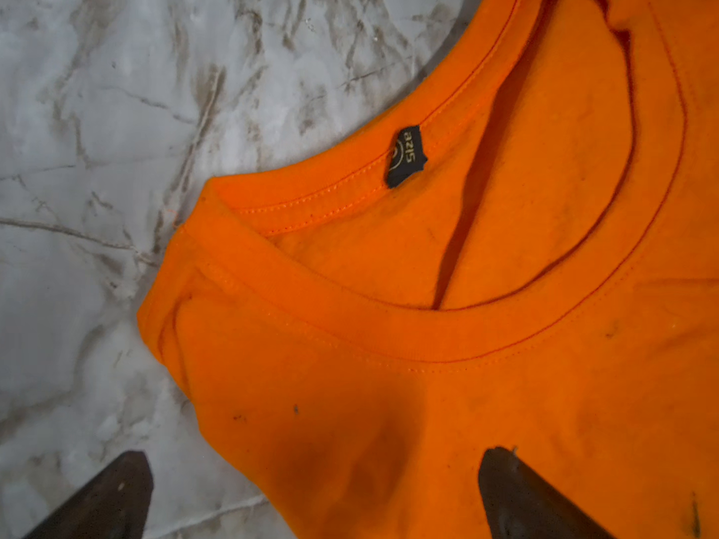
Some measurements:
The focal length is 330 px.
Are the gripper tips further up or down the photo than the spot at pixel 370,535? up
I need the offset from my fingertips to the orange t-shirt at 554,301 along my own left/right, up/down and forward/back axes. right 3.4 inches, up 1.0 inches, forward 1.7 inches
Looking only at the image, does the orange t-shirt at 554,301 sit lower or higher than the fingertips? higher
